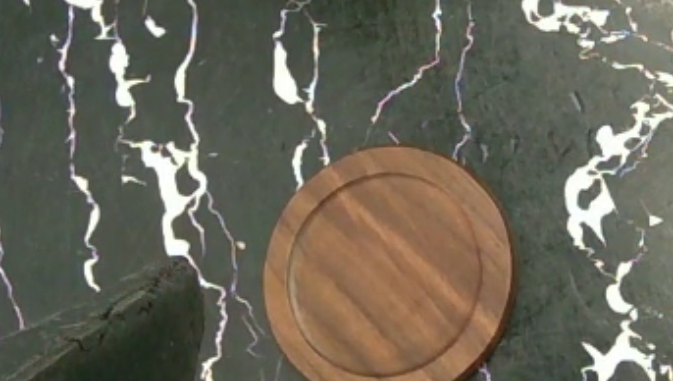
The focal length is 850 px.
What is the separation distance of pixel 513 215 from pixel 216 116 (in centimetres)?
12.3

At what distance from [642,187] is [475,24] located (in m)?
0.09

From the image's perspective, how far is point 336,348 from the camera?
0.29 meters

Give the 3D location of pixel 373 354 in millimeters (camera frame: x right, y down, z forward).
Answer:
(14, 55, 286)

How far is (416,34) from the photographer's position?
312 mm

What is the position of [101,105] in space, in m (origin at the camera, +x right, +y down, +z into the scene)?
(-0.093, -0.035, 0.359)

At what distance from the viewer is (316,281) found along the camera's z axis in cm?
30.0

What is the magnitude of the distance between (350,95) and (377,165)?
33 millimetres

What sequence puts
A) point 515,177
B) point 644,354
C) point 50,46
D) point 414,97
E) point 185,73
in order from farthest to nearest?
point 50,46, point 185,73, point 414,97, point 515,177, point 644,354

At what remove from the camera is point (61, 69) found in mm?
370

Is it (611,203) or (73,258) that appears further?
(73,258)

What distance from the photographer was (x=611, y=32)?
284mm

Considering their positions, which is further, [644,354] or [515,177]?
[515,177]

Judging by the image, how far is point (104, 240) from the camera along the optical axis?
1.128ft

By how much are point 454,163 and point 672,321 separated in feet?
0.29

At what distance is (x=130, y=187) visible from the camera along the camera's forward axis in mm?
344

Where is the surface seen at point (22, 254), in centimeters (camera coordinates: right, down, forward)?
(-12.1, 2.5, 35.7)

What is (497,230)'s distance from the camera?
0.28 m

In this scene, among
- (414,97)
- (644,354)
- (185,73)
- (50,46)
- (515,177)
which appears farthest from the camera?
(50,46)

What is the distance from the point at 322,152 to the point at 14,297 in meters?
0.14

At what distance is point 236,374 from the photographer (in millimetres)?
310

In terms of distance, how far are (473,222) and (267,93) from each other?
0.324ft

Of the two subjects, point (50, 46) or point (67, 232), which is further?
point (50, 46)
